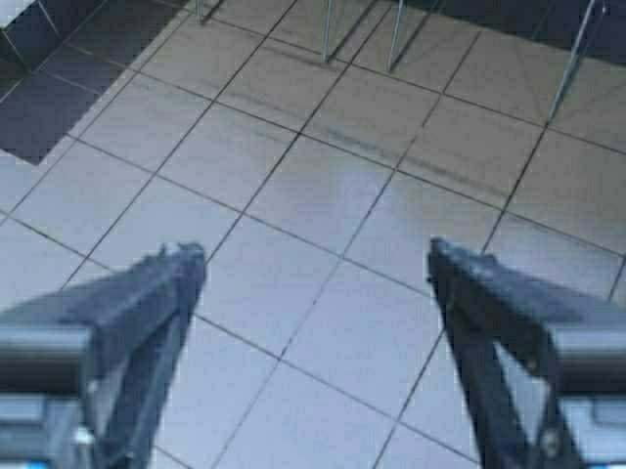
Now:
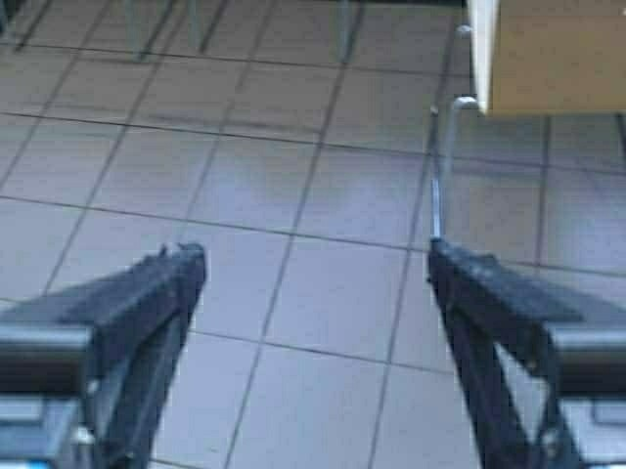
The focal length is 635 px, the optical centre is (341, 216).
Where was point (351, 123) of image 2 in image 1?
[541, 195]
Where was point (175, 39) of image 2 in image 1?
[368, 49]
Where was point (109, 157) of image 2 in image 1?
[274, 165]
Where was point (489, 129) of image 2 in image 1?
out of view
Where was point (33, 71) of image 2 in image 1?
[216, 50]
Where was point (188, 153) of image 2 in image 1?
[357, 182]
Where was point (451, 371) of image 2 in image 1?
out of view
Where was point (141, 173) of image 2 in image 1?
[303, 191]
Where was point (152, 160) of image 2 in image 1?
[317, 180]
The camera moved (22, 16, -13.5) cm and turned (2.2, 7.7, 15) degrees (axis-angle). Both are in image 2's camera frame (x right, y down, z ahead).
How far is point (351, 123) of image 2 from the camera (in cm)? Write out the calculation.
In image 1: (541, 195)
Lens distortion: small
Corrected for the turn = (541, 195) rotated by (-2.2, -7.7, -15) degrees = (443, 181)
Disparity in x = 443 - 351 = 92 px
Pixels from centre = 443 - 341 = 102 px
Depth = (focal length * move right - pixels from centre * move ahead) / disparity = (635 * 22 - 102 * (-13.5)) / 92 = (13970 - (-1377)) / 92 = 15347 / 92 = 166.8 cm
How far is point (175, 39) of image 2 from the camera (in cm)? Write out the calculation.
In image 1: (368, 49)
Lens distortion: small
Corrected for the turn = (368, 49) rotated by (-2.2, -7.7, -15) degrees = (243, 83)
Disparity in x = 243 - 175 = 68 px
Pixels from centre = 243 - 341 = -98 px
Depth = (focal length * move right - pixels from centre * move ahead) / disparity = (635 * 22 - (-98) * (-13.5)) / 68 = (13970 - 1323) / 68 = 12647 / 68 = 186.0 cm
